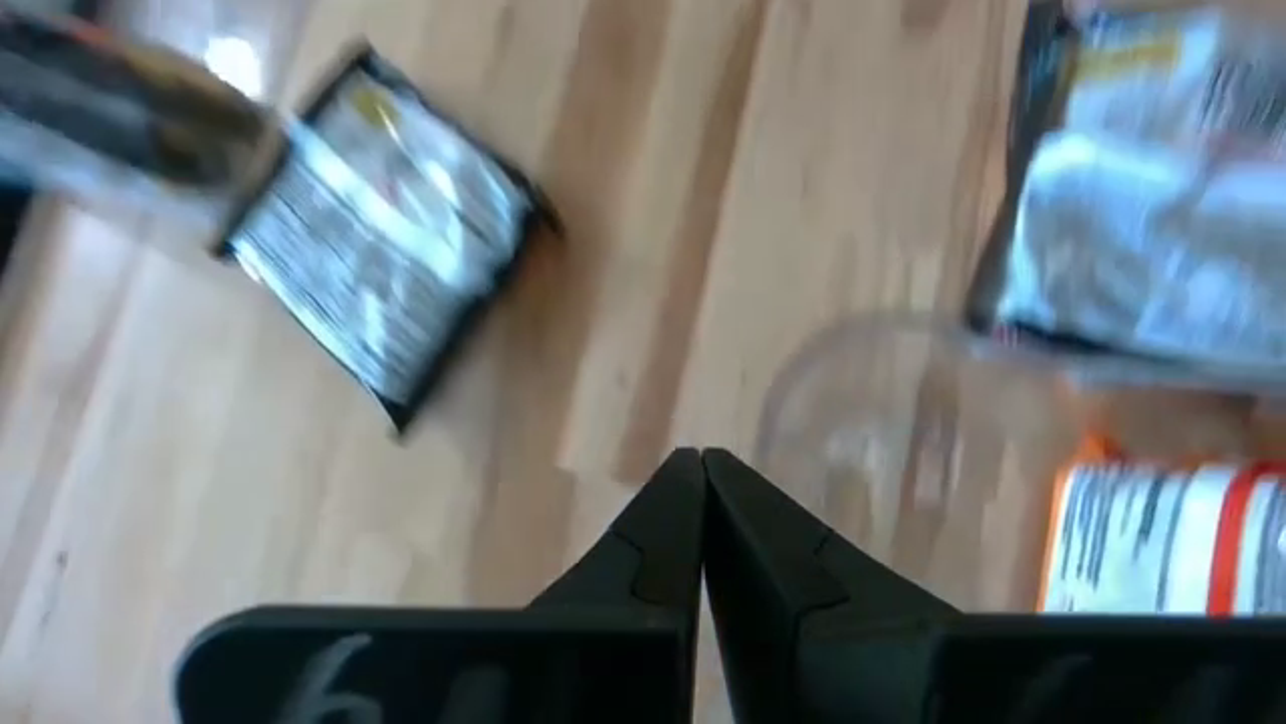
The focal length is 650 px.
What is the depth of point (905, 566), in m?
0.229
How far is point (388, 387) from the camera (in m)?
0.260
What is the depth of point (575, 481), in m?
0.265
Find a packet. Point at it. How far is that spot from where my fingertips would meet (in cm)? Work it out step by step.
Where the fingertips would meet: pixel (707, 481), depth ≈ 11.0 cm
Packet: pixel (382, 228), depth ≈ 26.8 cm
Forward = object depth − fingertip depth = 26.8 − 11.0 = 15.8 cm
Right of the fingertips ≈ -12.0 cm
Down from the fingertips ≈ -7.7 cm
Straight-line distance = √(forward² + right² + down²) = √(15.8² + (-12.0)² + (-7.7)²) = 21.3 cm
